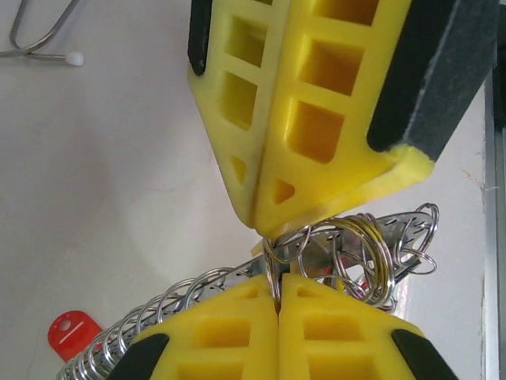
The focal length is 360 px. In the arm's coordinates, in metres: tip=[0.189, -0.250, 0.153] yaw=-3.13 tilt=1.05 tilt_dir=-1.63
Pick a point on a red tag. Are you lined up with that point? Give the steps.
Red tag: pixel (73, 330)
Spot straight below the gripper: (252, 354)
Error right in the picture ~ -0.102 m
Error up in the picture ~ 0.011 m
Picture right, in the arm's axes = (cos(yaw), sin(yaw)) = (cos(-3.13), sin(-3.13)) = (-1.000, -0.012)
Picture up, in the arm's axes = (-sin(yaw), cos(yaw)) = (0.012, -1.000)
Move = error right * picture right + error up * picture up = -0.102 * (-1.000, -0.012) + 0.011 * (0.012, -1.000) = (0.102, -0.010) m
New position = tip + move = (0.189, -0.250) + (0.102, -0.010) = (0.291, -0.260) m
Distance to move = sqrt(0.102**2 + (-0.010)**2) = 0.102 m
Lined up (within 0.02 m)? 0.102 >= 0.02, so no
